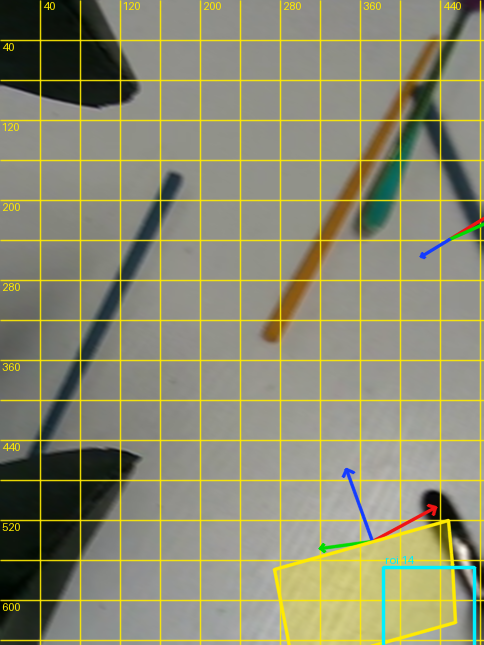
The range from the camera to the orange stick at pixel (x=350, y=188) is 30.0 cm.
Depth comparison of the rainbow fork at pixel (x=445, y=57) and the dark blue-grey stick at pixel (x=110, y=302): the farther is the rainbow fork.
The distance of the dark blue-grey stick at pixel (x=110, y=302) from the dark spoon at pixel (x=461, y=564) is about 17.3 cm.
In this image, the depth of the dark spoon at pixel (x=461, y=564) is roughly 24.6 cm.
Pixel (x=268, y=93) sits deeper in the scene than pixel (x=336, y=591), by 8.0 cm.
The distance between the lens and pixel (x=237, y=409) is 26.4 cm.
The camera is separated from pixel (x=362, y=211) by 29.9 cm.
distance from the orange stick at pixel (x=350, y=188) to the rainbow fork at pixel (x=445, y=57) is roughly 9.7 cm
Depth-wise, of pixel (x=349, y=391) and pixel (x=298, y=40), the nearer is pixel (x=349, y=391).
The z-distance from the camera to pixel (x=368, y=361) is 27.3 cm.
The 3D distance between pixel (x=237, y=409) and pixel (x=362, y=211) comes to 10.9 cm.
